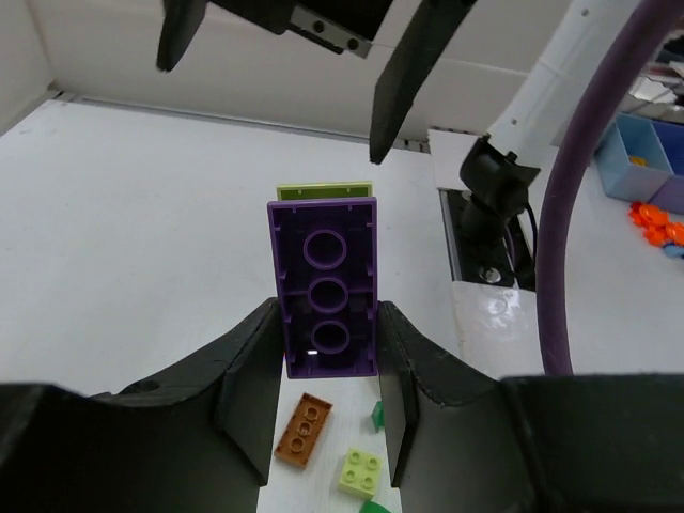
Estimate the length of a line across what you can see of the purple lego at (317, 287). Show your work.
Actual span ≈ 3.1 cm
Endpoints: (277, 289), (376, 286)
Span in the image = √((376 - 277)² + (289 - 286)²) = 99 px
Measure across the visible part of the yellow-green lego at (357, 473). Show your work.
Actual span ≈ 3.3 cm
Endpoints: (342, 469), (379, 479)
Span in the image = √((379 - 342)² + (479 - 469)²) = 38 px
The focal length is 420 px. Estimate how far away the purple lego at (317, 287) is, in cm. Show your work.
Distance = focal length × actual span / span in the image = 420 × 3.1 / 99 = 13.2 cm
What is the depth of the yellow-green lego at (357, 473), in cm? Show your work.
Distance = focal length × actual span / span in the image = 420 × 3.3 / 38 = 36.5 cm
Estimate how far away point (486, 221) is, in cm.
57.2
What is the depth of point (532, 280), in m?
0.573
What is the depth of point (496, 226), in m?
0.574
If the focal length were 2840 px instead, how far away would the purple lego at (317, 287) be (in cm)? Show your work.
Distance = focal length × actual span / span in the image = 2840 × 3.1 / 99 = 88.9 cm
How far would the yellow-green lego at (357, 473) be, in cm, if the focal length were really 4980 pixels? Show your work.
Distance = focal length × actual span / span in the image = 4980 × 3.3 / 38 = 432.5 cm
